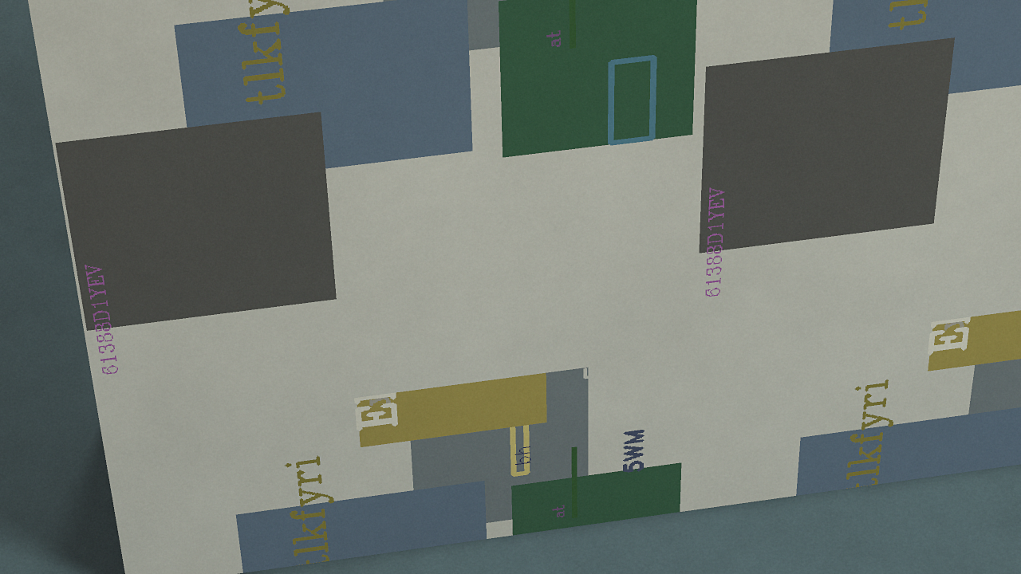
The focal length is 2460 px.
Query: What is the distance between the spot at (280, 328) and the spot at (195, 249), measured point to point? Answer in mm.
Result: 27 millimeters
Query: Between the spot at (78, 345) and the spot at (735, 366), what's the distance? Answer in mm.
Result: 169 millimeters
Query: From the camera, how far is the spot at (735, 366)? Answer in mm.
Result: 521 millimeters
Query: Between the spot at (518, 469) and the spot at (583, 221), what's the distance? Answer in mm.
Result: 67 millimeters
